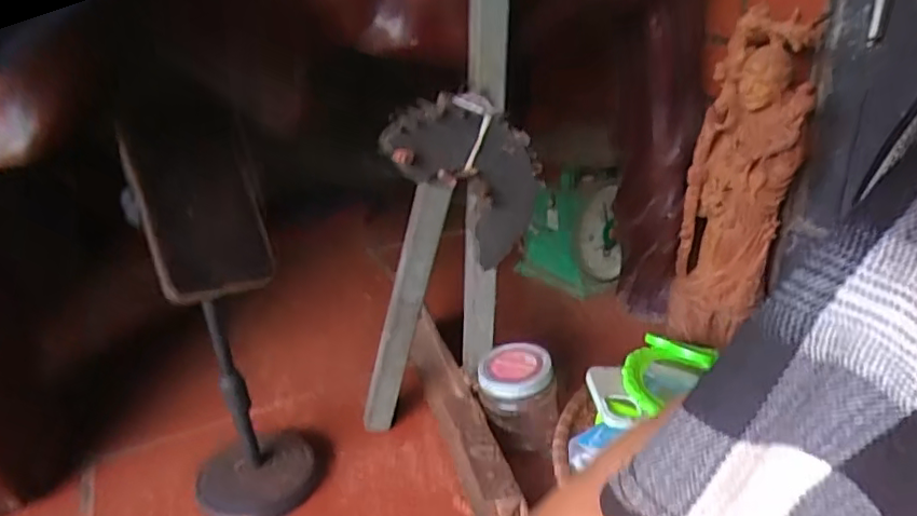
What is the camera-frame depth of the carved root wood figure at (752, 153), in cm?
68.9
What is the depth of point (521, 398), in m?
0.610
